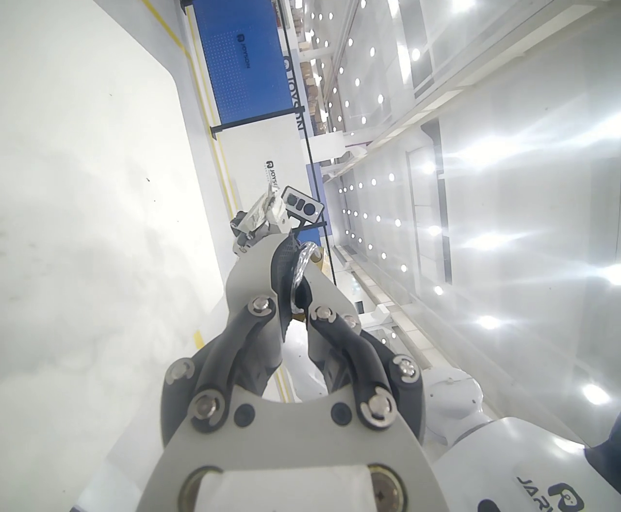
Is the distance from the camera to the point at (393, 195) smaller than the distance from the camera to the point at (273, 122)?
no
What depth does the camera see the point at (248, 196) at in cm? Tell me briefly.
It's roughly 300cm from the lens.
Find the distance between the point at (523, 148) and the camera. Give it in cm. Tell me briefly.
344cm.
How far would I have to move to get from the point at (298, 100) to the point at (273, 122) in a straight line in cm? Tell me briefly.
The distance is about 41cm.
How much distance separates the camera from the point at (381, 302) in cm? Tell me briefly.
751cm or so.
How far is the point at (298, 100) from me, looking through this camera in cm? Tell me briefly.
Maybe 274cm.
